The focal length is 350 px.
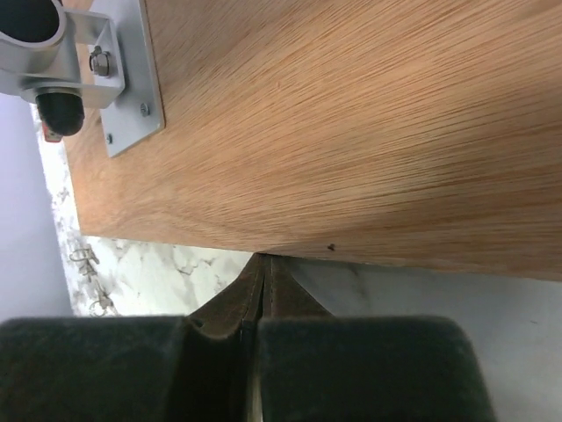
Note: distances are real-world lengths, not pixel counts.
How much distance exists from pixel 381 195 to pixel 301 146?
0.107 ft

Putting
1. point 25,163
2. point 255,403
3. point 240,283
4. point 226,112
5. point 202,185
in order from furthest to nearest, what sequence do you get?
point 25,163 → point 202,185 → point 226,112 → point 240,283 → point 255,403

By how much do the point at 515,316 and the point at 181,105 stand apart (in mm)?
156

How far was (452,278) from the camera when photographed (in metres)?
0.10

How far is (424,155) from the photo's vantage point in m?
0.08

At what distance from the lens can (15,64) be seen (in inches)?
6.42

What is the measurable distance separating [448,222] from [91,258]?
45.4cm

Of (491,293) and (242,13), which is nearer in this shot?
(491,293)

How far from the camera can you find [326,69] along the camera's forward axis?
9.9 centimetres

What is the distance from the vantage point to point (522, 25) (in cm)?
6.4

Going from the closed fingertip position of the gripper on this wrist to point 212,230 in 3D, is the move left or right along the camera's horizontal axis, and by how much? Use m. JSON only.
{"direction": "left", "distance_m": 0.028}

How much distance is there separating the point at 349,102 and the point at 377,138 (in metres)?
0.01

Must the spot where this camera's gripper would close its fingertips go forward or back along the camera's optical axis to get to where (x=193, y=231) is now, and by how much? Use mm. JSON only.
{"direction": "forward", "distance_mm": 30}

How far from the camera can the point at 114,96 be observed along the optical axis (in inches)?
8.27

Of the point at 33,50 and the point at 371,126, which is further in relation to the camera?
the point at 33,50

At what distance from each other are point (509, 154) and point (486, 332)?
50 millimetres

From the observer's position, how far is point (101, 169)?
288 mm

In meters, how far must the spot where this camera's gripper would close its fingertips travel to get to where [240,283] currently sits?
0.04

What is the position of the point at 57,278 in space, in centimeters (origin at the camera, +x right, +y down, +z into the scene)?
(-43.4, 12.5, 65.5)

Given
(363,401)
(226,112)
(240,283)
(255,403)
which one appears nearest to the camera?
(363,401)

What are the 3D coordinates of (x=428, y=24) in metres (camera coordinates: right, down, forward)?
(0.033, -0.042, 0.077)

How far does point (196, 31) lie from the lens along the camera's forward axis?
0.15 metres

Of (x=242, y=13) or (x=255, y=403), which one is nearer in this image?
(x=255, y=403)

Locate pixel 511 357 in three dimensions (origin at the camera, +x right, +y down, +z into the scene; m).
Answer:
(0.059, 0.037, 0.087)

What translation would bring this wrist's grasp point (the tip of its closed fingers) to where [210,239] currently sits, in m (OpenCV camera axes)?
(-0.029, -0.007, 0.018)

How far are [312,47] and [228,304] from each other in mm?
77

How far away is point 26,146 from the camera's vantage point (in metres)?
0.63
